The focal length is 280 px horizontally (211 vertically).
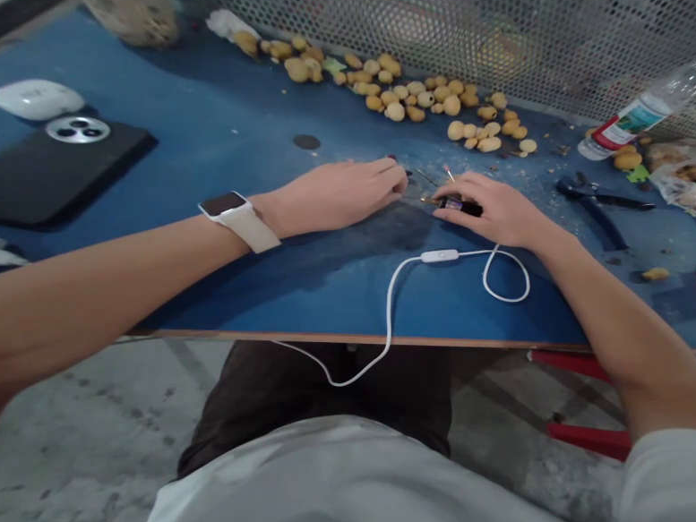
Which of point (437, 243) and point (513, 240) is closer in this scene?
point (513, 240)

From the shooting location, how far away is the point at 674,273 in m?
0.324

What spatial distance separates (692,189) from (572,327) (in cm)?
44.9

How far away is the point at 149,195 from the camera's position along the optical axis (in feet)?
1.116

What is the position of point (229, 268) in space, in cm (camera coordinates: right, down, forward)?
(-10.4, 0.9, 29.7)

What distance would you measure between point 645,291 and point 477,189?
0.322 metres

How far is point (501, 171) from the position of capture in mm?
385

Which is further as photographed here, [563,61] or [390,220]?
[563,61]

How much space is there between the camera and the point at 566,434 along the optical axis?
36.74 inches

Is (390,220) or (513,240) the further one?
(390,220)

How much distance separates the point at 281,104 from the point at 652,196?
664 mm

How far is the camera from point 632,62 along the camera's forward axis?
0.348m

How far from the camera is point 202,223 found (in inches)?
9.86

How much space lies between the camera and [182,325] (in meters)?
0.277

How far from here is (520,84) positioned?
0.434 meters

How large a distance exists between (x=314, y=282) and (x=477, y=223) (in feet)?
0.653

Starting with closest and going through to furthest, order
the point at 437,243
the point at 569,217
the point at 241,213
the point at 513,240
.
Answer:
the point at 241,213 → the point at 513,240 → the point at 437,243 → the point at 569,217

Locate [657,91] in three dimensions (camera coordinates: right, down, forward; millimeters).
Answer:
(451, -334, 304)

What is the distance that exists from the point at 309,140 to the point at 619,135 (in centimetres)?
49.6

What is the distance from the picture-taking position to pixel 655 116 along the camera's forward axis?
31.6 centimetres

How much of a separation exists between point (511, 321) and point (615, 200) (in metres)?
0.357

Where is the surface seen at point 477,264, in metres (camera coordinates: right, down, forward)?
(0.154, 0.004, 0.306)

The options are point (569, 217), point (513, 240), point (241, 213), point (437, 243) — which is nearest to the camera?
point (241, 213)
